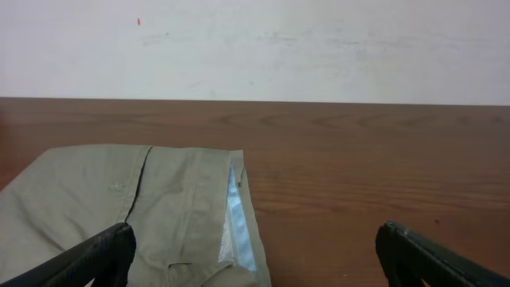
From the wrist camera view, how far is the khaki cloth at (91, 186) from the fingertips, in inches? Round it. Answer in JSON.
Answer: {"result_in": 11}
